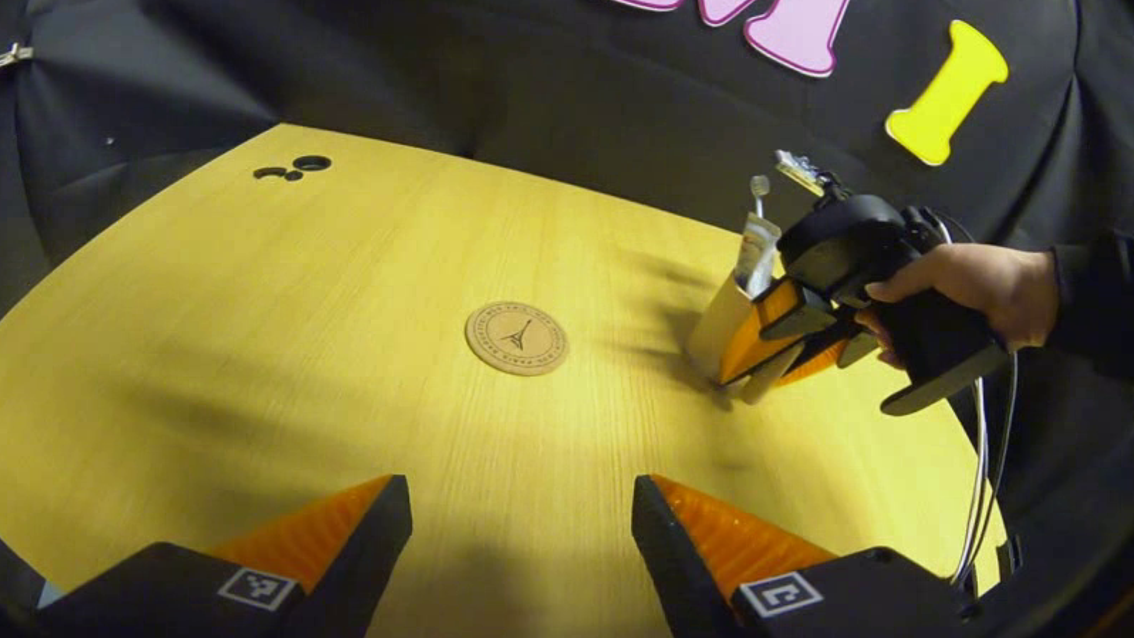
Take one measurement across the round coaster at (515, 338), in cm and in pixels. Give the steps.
Actual span ≈ 8.9 cm
Edges: (465, 325), (567, 351)
Span in the image = √((567 − 465)² + (351 − 325)²) = 105 px
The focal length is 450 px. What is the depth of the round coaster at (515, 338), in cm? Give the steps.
Depth = focal length × actual span ÷ span in the image = 450 × 8.9 ÷ 105 = 38.1 cm
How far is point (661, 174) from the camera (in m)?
0.64
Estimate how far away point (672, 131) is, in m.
0.58
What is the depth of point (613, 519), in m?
0.26
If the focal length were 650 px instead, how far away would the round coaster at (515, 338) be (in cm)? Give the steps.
Depth = focal length × actual span ÷ span in the image = 650 × 8.9 ÷ 105 = 55.1 cm
